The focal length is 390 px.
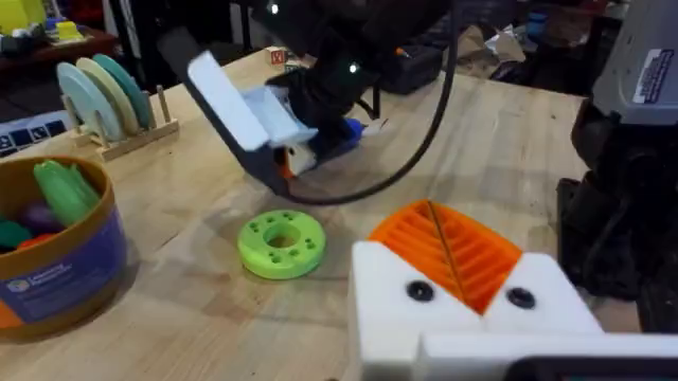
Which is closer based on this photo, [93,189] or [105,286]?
[105,286]

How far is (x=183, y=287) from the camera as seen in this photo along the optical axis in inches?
14.15

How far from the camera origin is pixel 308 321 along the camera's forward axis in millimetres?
337

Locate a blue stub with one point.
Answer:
(355, 129)

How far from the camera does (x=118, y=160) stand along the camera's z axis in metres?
0.534

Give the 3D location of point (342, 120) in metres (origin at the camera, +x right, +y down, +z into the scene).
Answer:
(0.007, -0.082, 0.425)

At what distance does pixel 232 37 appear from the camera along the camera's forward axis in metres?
2.330

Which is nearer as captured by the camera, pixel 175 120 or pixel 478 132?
pixel 175 120

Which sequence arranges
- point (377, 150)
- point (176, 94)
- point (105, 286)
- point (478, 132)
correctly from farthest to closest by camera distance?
point (176, 94), point (478, 132), point (377, 150), point (105, 286)

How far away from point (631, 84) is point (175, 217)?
0.462 meters

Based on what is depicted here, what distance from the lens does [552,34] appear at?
5.808 ft

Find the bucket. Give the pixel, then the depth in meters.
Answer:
(58, 269), 0.278 meters

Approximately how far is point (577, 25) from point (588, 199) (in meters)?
1.718

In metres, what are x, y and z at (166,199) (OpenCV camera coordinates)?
(-0.205, 0.006, 0.467)

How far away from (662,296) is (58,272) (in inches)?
20.18

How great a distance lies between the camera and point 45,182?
326 millimetres

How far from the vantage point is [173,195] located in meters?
0.475

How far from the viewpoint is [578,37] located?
1.736m

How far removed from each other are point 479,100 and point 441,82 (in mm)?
115
